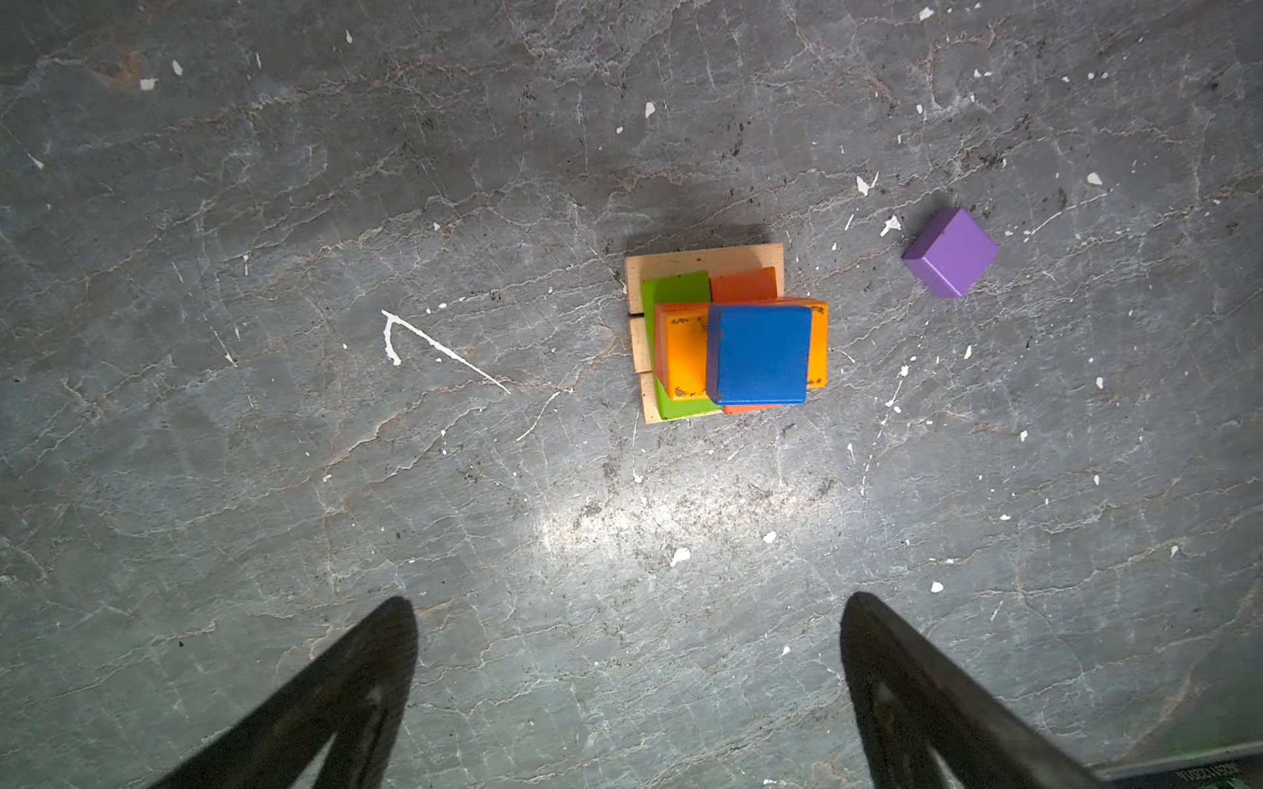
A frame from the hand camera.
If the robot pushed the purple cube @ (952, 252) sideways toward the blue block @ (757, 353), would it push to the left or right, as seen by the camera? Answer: left
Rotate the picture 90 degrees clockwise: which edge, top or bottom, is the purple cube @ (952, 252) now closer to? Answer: bottom
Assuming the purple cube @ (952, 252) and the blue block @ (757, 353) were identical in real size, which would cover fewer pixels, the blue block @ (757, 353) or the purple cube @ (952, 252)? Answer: the purple cube
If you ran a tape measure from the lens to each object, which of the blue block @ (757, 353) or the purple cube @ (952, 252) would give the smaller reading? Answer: the blue block
